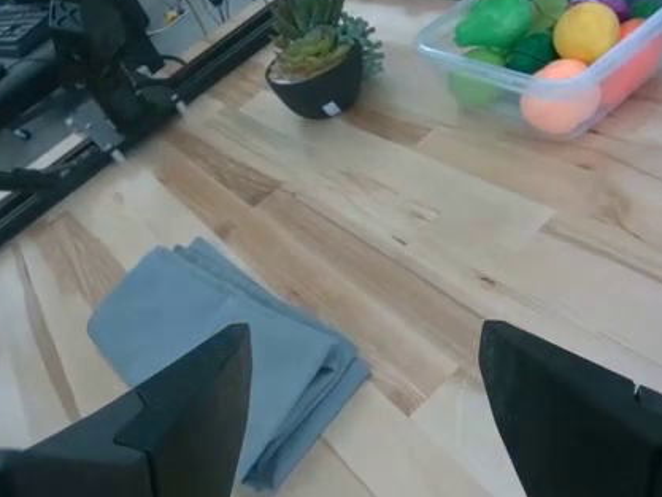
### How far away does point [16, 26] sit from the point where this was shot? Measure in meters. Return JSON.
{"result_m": 1.034}

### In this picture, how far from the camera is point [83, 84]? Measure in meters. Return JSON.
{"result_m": 0.643}

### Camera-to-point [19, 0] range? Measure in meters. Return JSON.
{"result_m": 1.149}

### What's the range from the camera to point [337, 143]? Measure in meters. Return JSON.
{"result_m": 0.515}

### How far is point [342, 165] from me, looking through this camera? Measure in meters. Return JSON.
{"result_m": 0.486}

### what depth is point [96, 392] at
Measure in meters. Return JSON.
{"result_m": 0.409}

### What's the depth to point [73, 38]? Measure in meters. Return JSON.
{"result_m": 0.586}

